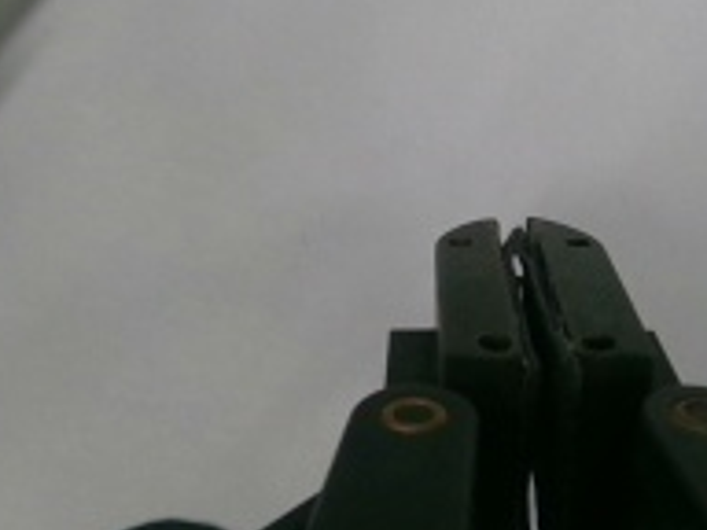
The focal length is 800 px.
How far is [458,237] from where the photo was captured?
0.099m

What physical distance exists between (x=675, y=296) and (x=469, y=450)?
7.6 cm

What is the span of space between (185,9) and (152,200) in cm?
3.2

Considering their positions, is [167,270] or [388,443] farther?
[167,270]

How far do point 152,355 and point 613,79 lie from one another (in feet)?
0.288

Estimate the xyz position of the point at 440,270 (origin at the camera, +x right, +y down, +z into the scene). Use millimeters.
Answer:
(10, 1, 92)

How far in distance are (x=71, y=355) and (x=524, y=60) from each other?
8.8 centimetres

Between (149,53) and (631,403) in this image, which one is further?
(149,53)

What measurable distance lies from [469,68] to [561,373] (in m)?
0.069

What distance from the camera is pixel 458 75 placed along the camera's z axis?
13.0 centimetres

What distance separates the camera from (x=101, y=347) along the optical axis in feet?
0.440

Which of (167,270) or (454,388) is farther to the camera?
(167,270)

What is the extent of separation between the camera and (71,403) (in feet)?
0.441

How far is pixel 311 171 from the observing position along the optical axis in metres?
0.132

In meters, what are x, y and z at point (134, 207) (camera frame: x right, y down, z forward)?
(-0.035, -0.009, 0.134)

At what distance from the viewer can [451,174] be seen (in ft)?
0.426

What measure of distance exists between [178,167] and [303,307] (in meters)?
0.031

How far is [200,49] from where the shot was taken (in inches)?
5.24

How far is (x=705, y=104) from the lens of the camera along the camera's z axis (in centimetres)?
12.7

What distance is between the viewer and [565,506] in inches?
3.06

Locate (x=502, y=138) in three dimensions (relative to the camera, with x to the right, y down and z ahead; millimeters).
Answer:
(25, -21, 129)
